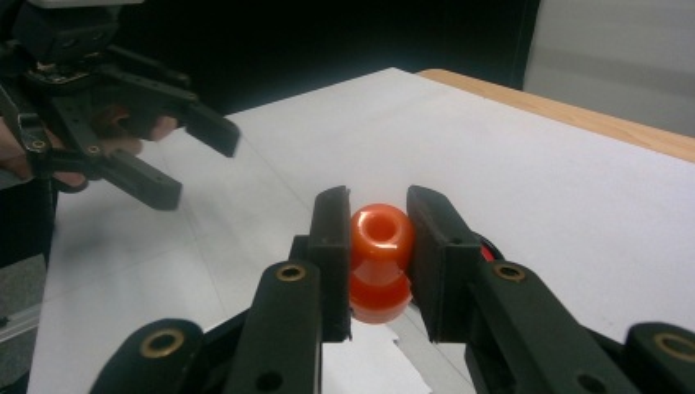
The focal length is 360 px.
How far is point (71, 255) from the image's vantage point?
28.6 centimetres

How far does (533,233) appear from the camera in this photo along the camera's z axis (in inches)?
10.11

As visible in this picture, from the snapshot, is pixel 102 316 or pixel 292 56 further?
pixel 292 56

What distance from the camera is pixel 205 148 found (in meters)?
0.421

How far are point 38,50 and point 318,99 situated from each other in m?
0.358

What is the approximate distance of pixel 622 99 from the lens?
4.537 feet

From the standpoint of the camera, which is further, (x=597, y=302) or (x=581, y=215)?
(x=581, y=215)

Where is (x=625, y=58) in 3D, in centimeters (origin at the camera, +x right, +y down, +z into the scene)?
(103.5, -51.3, 131.3)

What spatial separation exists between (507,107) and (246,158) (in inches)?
12.59

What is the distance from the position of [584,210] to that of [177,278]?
30.9 centimetres

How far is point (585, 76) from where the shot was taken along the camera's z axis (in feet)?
4.719

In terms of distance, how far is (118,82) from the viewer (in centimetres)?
22.5

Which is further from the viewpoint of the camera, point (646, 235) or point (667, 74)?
point (667, 74)

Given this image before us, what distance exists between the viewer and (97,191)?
363 mm

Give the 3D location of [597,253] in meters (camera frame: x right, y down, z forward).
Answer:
(0.167, 0.038, 0.236)

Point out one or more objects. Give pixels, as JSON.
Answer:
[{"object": "orange stamp", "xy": [377, 263]}]

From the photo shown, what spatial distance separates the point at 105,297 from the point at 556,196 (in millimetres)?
350

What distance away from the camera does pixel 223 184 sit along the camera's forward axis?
0.354 m
